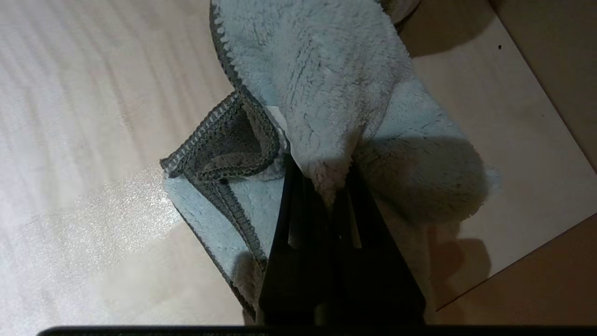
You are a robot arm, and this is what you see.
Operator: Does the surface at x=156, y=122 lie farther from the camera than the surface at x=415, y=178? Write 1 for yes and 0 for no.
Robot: 1
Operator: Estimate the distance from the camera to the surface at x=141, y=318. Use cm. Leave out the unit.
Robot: 16.0
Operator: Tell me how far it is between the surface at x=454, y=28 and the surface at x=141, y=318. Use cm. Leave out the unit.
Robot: 25.2
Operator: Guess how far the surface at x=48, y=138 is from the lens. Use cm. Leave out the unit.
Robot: 17.2
